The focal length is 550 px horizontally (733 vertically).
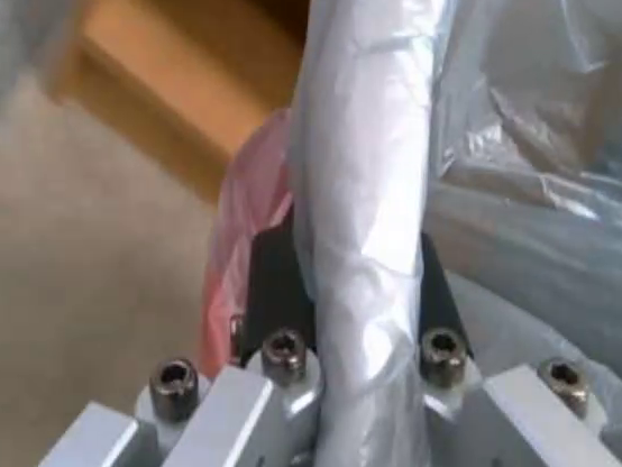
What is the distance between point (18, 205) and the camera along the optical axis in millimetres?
406

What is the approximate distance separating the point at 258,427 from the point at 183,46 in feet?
1.492

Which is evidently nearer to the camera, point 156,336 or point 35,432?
point 35,432

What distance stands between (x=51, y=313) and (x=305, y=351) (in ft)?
1.129

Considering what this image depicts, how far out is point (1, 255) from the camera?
0.383 m

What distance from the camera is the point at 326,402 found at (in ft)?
0.327

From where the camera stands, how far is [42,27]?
491 millimetres

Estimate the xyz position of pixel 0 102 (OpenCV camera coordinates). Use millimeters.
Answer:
(-256, -81, 433)

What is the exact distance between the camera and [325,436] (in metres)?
0.098

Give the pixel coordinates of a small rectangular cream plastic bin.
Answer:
(353,139)

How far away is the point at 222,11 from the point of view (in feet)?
1.834

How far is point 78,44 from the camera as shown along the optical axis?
1.428ft

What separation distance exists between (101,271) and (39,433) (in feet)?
0.349

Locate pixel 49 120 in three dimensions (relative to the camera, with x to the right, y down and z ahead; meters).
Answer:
(-0.224, -0.072, 0.454)

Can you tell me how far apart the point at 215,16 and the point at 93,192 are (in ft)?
0.621

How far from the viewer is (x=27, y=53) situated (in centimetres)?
46.9

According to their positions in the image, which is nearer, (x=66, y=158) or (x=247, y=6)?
(x=66, y=158)

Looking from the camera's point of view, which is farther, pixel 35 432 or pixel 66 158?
pixel 66 158
